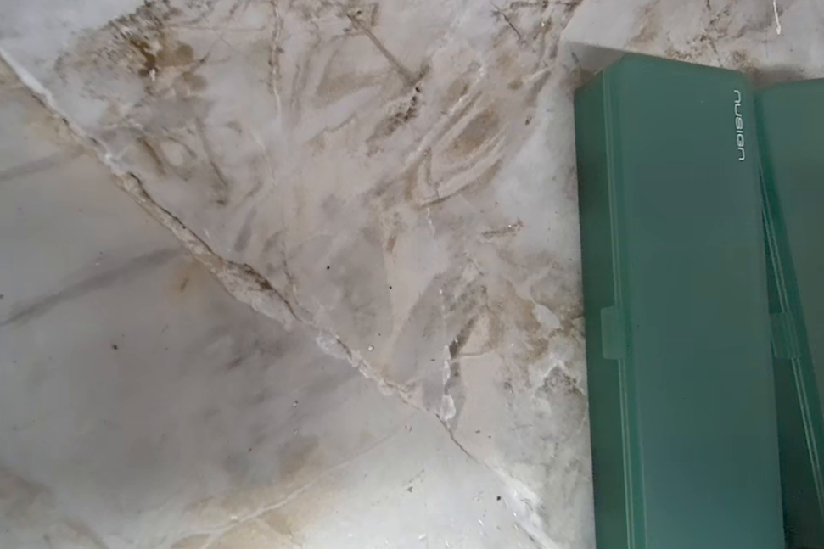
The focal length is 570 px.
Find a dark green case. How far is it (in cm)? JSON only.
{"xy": [669, 205], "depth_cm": 21.0}
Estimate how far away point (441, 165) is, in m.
0.211
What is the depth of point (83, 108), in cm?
17.4
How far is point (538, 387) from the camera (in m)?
0.218
